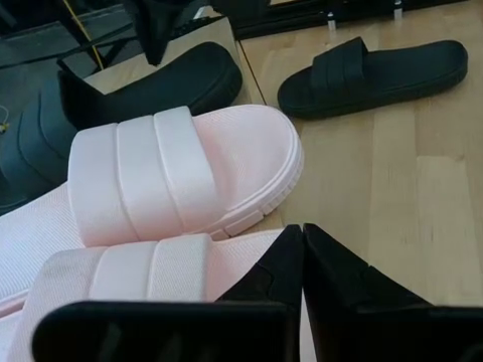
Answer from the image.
Before I go further, how long is the black slide at (x=357, y=79)? Use cm. Number only.
23.4
Which is at less depth: the pink slide at (x=176, y=174) or the black slide at (x=357, y=79)?
pink slide
